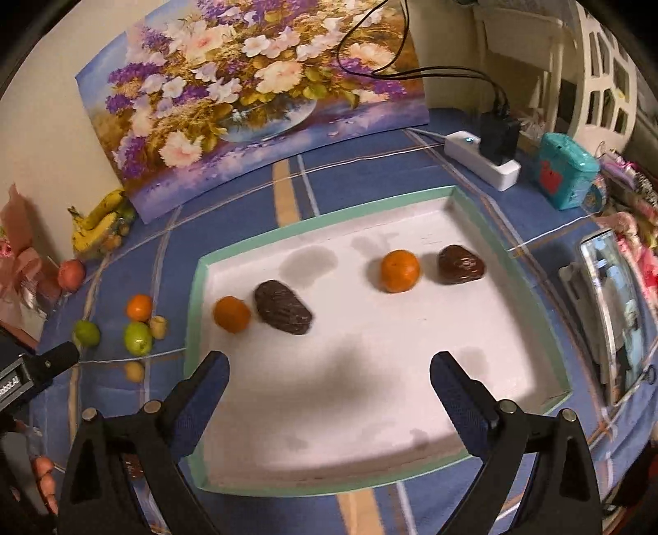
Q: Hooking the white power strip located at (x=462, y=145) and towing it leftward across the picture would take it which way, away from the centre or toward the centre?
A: toward the centre
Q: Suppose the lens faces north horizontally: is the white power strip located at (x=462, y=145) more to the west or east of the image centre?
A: east
